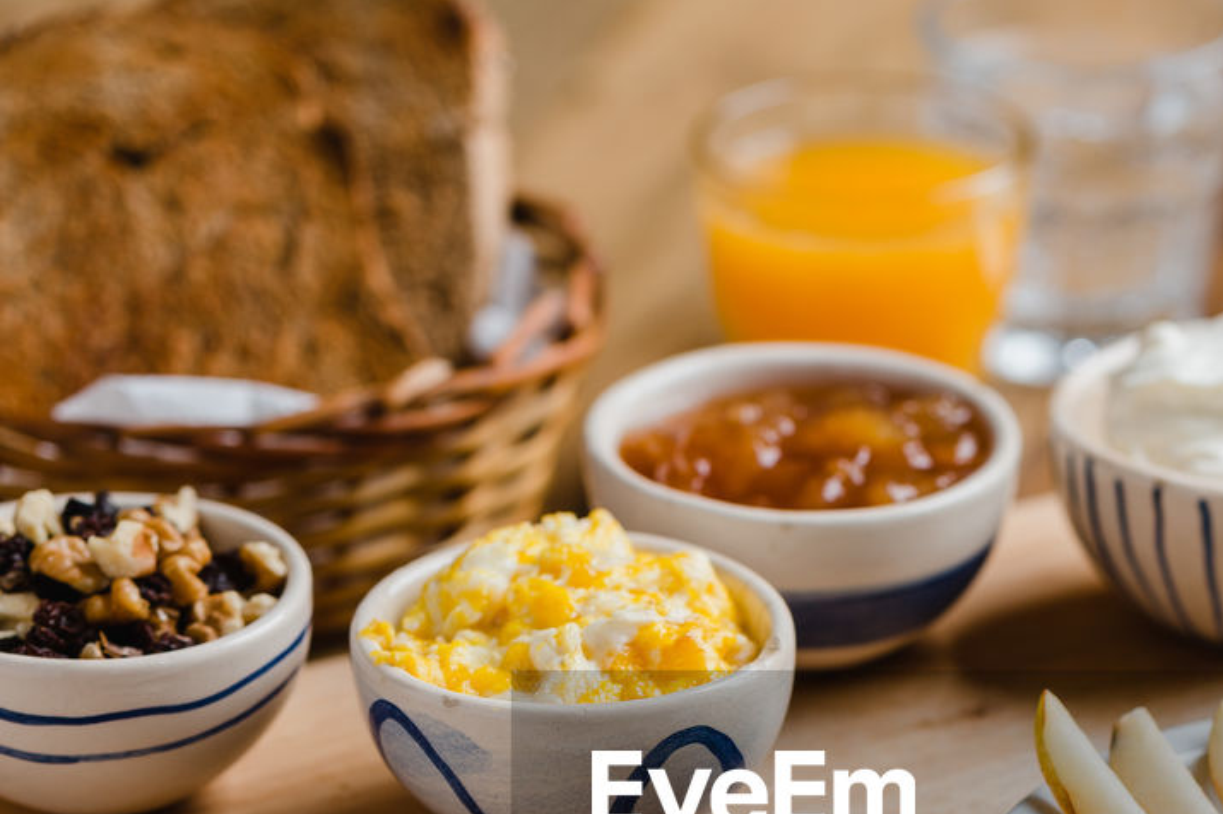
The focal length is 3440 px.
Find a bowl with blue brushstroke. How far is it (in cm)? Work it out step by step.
Pixel: (561, 743)
Opposite edges: (377, 743), (780, 720)
Span in pixels = sqrt((780 - 377)**2 + (743 - 720)**2) = 404 px
Actual span ~ 8.6 cm
Depth = focal length * actual span / span in pixels = 3440 * 8.6 / 404 = 73.2 cm
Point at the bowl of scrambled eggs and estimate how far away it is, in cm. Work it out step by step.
Pixel: (570, 681)
Opposite edges: (356, 686), (794, 672)
Span in pixels = sqrt((794 - 356)**2 + (686 - 672)**2) = 438 px
Actual span ~ 9.3 cm
Depth = focal length * actual span / span in pixels = 3440 * 9.3 / 438 = 73.0 cm
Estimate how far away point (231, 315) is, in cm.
93.5
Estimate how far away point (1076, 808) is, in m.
0.697
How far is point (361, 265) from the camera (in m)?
0.952
